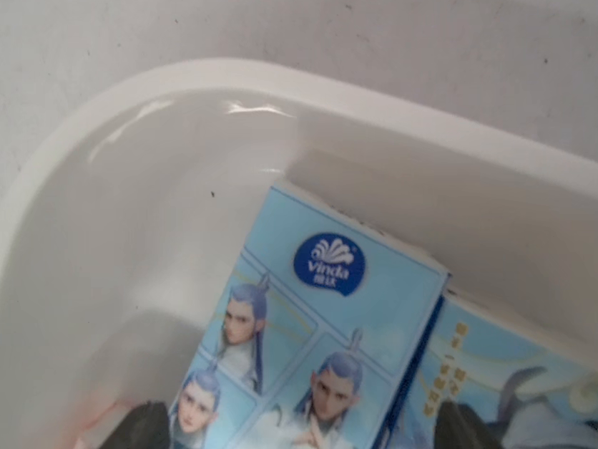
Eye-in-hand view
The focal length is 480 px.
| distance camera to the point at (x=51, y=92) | 16.1 centimetres |
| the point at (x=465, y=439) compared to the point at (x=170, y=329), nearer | the point at (x=465, y=439) |
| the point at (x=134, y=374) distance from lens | 16.5 centimetres |
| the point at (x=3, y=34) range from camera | 16.1 centimetres |
